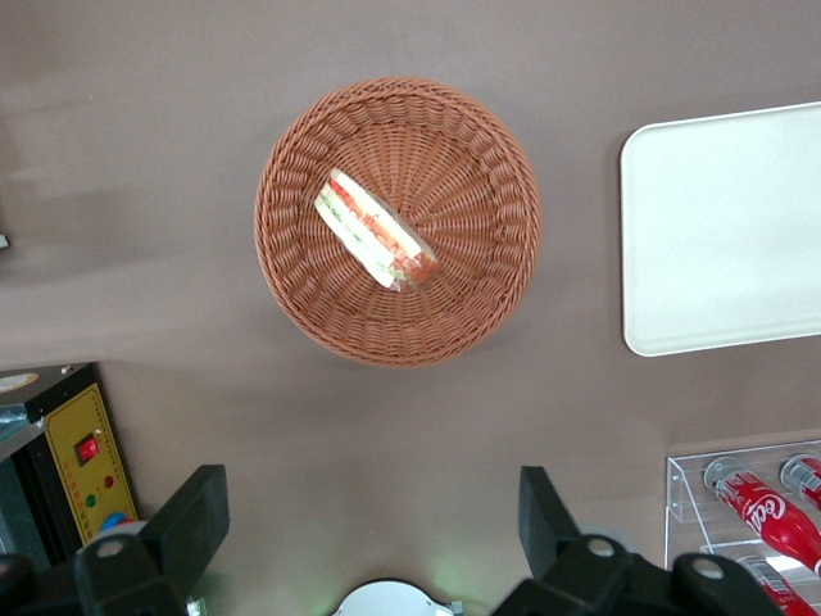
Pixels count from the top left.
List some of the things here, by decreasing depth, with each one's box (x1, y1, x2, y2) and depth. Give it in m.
1. clear plastic bin: [664, 440, 821, 608]; 0.671 m
2. white rectangular tray: [621, 103, 821, 357]; 0.563 m
3. brown wicker basket: [255, 78, 541, 367]; 0.533 m
4. red soda bottle: [704, 457, 821, 575]; 0.527 m
5. black yellow machine: [0, 363, 137, 570]; 0.520 m
6. wrapped sandwich: [314, 168, 440, 291]; 0.454 m

